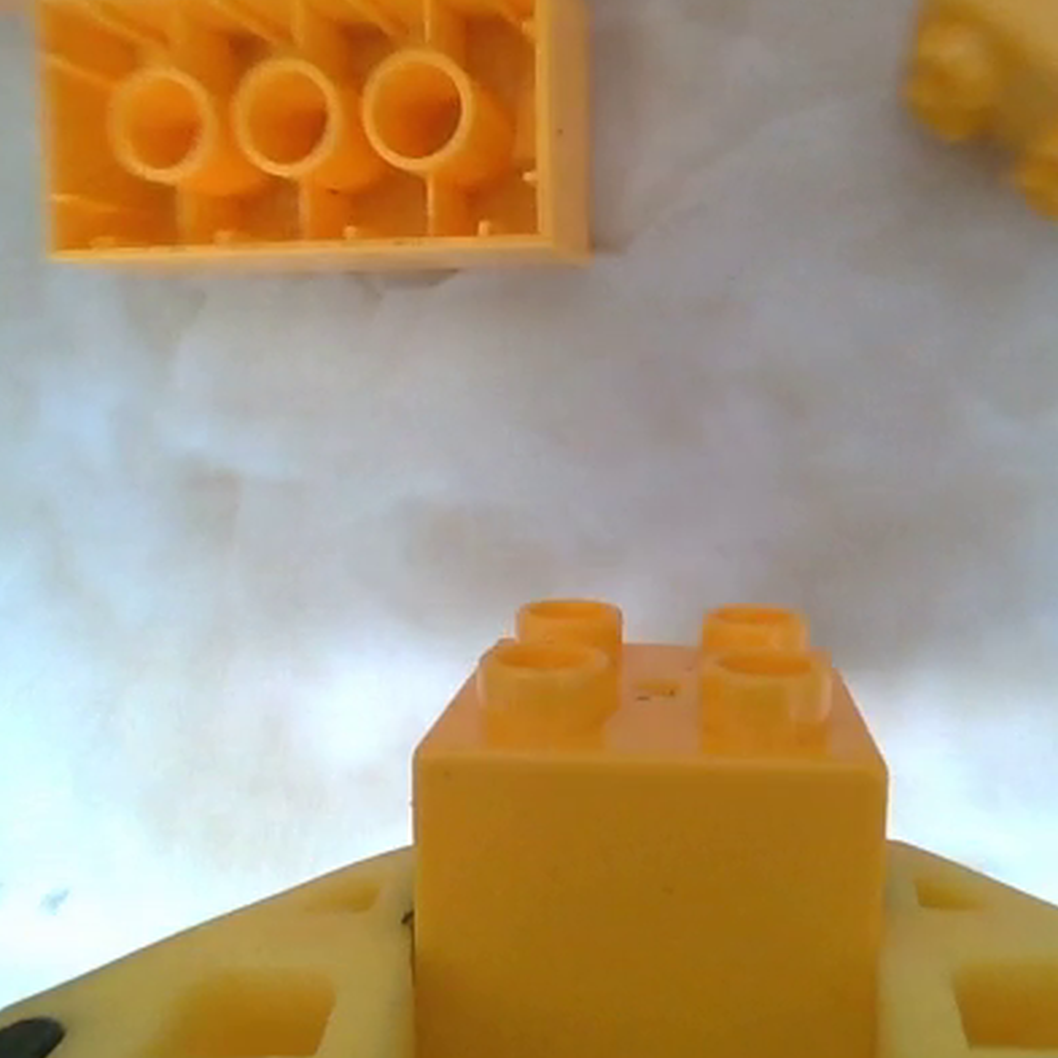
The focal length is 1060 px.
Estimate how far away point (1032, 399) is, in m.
0.131
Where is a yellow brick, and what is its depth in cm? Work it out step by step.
Pixel: (652, 819)
Edges: (418, 878), (881, 878)
Apparent size = 881 − 418 = 463 px
Actual size ≈ 3.0 cm
Distance from the camera = focal length × actual size ÷ apparent size = 1060 × 3.0 ÷ 463 = 6.9 cm
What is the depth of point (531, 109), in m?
0.127
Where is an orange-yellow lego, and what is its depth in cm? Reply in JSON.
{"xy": [343, 117], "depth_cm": 12.0}
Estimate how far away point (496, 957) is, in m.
0.070
